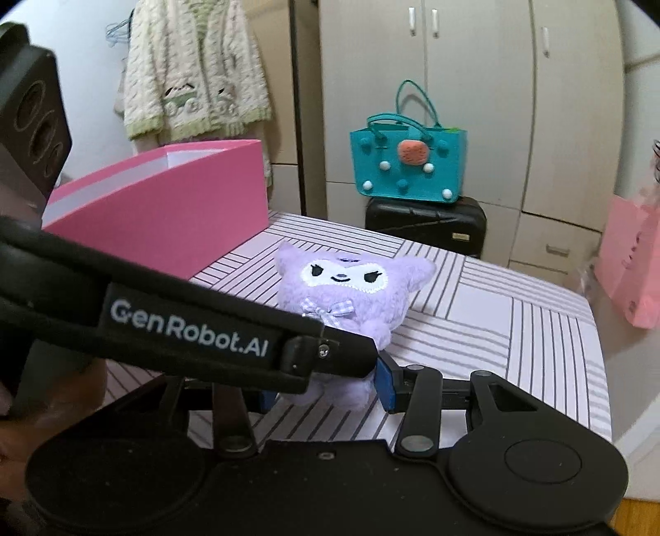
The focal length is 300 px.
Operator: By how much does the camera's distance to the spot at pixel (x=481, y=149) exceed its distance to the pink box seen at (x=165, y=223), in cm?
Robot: Roughly 56.8 centimetres.
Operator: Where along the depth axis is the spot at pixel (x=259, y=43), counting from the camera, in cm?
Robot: Roughly 93.8 centimetres.
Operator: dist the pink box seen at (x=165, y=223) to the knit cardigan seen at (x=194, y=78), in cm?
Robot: Roughly 87.3 centimetres.
